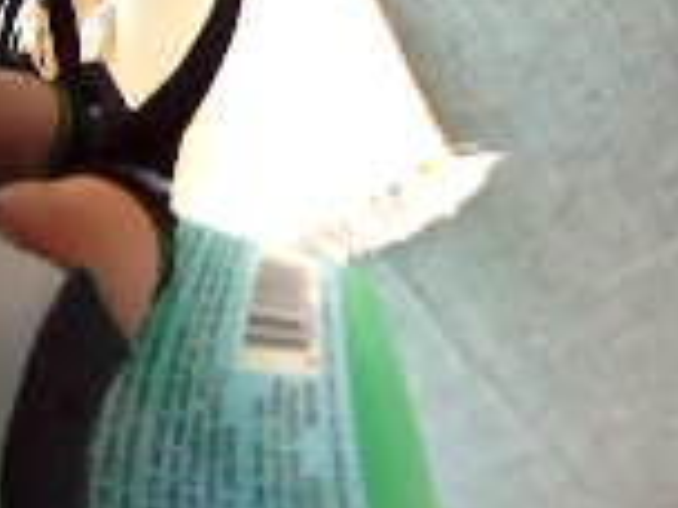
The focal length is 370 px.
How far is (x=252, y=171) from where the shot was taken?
14.3 cm

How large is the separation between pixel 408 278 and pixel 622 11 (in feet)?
0.384

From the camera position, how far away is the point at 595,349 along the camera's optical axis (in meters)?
0.106

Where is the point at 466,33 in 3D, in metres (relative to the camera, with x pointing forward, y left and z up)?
(0.095, -0.036, 0.069)

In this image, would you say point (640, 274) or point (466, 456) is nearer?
point (640, 274)

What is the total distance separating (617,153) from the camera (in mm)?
83

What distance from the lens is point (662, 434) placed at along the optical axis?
0.101m

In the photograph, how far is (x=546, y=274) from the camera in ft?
0.349

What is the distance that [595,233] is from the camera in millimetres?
94

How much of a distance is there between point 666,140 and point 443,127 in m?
0.072

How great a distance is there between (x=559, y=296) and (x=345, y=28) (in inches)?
4.58

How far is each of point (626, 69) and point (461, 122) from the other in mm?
56

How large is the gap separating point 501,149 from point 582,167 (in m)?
0.026

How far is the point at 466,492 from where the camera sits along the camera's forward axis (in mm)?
155

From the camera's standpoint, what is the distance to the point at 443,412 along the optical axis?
14.3 cm

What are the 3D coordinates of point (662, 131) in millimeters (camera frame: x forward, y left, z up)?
(74, -94, 35)

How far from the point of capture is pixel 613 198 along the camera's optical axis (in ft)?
0.289

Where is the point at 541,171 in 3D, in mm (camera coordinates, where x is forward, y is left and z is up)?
(97, -61, 25)

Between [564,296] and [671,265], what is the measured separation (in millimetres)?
39

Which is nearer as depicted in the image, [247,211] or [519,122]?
[519,122]
